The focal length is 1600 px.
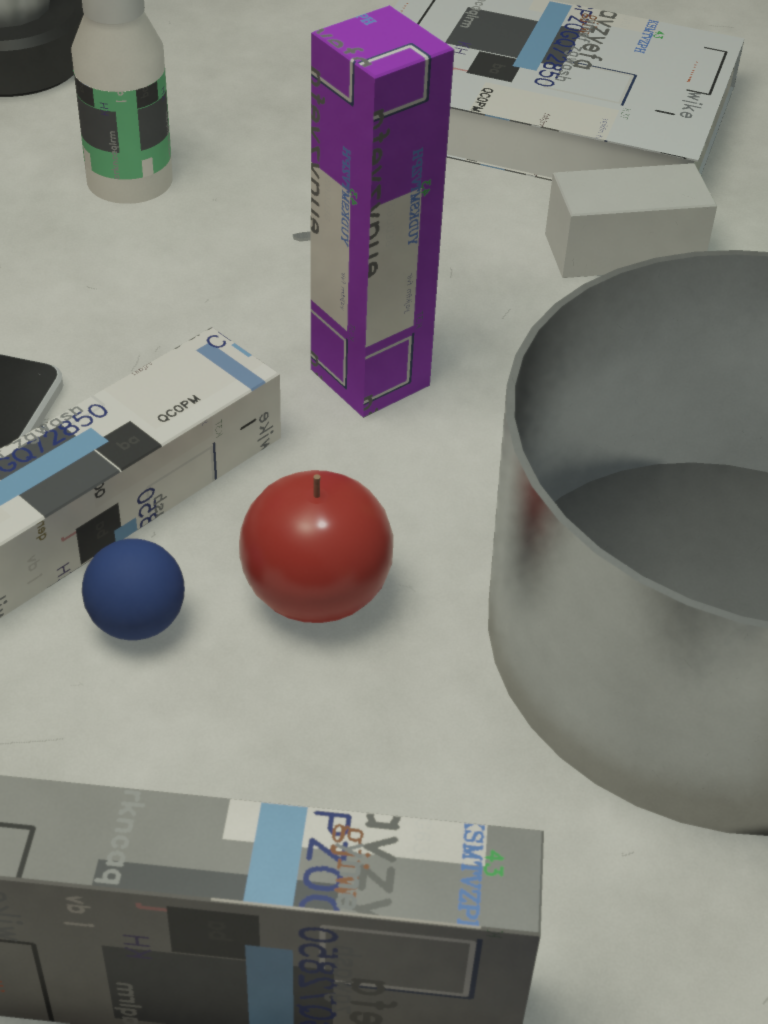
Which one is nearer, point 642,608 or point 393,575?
point 642,608

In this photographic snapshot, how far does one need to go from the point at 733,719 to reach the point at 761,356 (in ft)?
0.636

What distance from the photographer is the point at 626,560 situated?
26.19 inches

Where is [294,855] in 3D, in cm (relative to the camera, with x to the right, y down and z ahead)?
(-2.6, 10.0, 46.5)

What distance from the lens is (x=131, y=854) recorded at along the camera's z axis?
463mm

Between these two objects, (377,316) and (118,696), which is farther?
(377,316)

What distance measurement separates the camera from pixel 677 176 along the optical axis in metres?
0.804

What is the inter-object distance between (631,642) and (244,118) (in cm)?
48.3

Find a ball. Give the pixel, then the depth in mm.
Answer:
(133, 589), 604 mm

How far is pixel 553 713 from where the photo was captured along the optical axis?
1.928ft

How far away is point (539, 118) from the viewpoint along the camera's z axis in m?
0.850

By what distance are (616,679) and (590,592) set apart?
0.036 m

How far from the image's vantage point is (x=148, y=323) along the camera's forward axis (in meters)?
0.769

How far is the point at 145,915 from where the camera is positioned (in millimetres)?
463

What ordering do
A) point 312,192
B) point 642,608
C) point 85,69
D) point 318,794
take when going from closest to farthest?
point 642,608
point 318,794
point 312,192
point 85,69

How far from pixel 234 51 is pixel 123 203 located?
16.6 centimetres

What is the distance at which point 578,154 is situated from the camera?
851 millimetres

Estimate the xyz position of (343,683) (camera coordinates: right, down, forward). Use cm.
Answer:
(-1.6, 6.7, 62.0)

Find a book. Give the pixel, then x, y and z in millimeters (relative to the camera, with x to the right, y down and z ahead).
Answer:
[578,85], at (107, -234, 875)
